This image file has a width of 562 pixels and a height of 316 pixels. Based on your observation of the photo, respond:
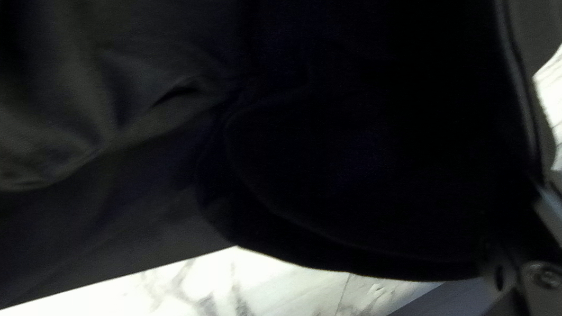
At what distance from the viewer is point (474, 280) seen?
2.144 feet

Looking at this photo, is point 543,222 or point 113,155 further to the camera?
point 113,155

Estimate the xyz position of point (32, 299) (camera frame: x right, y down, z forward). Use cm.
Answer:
(-10.5, 6.0, 23.8)

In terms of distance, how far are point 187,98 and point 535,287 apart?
0.136 meters

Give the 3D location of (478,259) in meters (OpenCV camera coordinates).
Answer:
(0.053, 0.027, 0.145)

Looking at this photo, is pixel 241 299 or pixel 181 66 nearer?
pixel 181 66

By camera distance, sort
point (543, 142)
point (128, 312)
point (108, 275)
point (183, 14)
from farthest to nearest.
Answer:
1. point (128, 312)
2. point (108, 275)
3. point (183, 14)
4. point (543, 142)

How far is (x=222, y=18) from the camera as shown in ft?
0.617

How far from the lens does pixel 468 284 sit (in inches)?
25.61

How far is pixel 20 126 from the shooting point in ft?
0.527

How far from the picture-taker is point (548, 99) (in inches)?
16.33

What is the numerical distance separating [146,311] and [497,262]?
0.772 feet

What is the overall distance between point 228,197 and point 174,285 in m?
0.113

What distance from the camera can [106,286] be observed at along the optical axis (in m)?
0.280

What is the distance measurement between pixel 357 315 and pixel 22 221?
0.400 meters

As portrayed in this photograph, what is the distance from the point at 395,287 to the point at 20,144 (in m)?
0.447

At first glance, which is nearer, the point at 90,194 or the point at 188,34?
the point at 188,34

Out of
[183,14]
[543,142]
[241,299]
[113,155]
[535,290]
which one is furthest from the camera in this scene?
[241,299]

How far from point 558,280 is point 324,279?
0.331 metres

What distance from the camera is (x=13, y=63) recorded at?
0.487 feet

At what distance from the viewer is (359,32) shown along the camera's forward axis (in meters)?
0.181

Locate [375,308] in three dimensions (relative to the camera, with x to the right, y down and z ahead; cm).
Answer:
(9.6, 15.3, 55.5)

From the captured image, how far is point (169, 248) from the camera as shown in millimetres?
264
